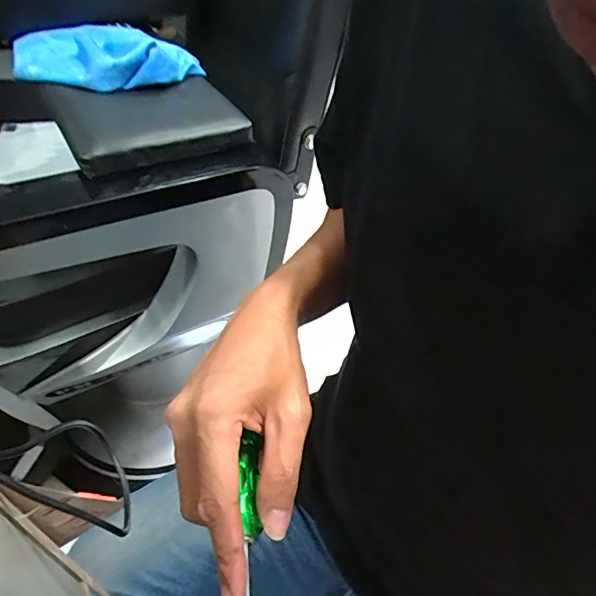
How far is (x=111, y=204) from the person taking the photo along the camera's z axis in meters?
0.536

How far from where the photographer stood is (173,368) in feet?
3.486

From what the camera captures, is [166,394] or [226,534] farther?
[166,394]

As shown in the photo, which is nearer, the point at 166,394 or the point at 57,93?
the point at 57,93

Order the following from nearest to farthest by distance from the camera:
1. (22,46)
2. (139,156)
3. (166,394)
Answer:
1. (139,156)
2. (22,46)
3. (166,394)

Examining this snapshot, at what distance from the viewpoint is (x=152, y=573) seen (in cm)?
54.7

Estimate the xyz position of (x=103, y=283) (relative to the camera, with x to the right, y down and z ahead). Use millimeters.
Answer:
(-288, -21, 717)

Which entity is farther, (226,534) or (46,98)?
(46,98)

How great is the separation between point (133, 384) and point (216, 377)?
80.2 centimetres

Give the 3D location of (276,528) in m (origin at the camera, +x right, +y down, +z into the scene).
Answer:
(-0.012, 0.130, 0.270)

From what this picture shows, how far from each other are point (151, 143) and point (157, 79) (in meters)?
0.129

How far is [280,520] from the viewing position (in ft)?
0.889

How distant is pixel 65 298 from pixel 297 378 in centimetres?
52.9

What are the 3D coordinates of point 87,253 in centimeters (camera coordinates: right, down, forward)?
(-24.2, -5.1, 55.7)

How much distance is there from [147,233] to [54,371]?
0.328 m

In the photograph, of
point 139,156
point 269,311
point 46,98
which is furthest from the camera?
point 46,98

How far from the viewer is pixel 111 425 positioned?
100.1 cm

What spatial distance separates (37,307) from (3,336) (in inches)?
2.69

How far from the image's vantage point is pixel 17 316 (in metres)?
0.680

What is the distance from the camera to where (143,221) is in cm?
57.0

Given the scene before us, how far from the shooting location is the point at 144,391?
103.6 centimetres

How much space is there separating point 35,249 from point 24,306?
0.196 metres

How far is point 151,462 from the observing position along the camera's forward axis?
1.057 metres
